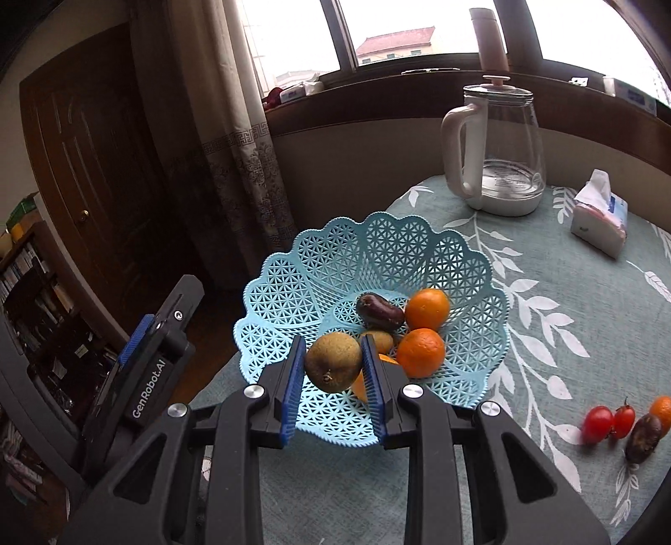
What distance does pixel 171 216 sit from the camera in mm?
1359

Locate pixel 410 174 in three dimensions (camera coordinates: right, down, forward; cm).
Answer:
(20.5, -27.2, 62.6)

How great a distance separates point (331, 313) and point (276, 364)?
0.161 m

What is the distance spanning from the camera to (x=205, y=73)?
2.121ft

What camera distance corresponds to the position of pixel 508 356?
0.577ft

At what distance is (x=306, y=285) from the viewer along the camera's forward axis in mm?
262

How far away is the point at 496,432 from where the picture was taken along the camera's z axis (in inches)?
2.04

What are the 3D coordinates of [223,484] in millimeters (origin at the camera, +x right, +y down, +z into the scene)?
(-25, 46, 40)

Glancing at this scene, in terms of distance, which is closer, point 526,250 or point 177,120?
point 526,250

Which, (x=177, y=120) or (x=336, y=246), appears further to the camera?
(x=177, y=120)

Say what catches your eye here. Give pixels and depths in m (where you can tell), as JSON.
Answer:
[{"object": "tissue pack", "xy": [600, 218]}, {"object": "basket", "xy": [294, 277], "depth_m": 0.259}, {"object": "glass kettle", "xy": [497, 151]}, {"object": "brownish-green kiwi", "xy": [332, 362], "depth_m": 0.106}, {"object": "table", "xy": [545, 302], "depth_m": 0.196}, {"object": "dark purple fruit", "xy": [378, 311], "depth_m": 0.204}]

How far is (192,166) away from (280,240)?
0.657m

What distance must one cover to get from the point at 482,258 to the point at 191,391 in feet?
4.352

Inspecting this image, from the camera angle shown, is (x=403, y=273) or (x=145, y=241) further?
(x=145, y=241)

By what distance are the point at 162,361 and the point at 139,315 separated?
1.769 metres

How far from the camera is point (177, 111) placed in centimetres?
88.1

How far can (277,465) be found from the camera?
154 millimetres

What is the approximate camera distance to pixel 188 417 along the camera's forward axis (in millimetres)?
60
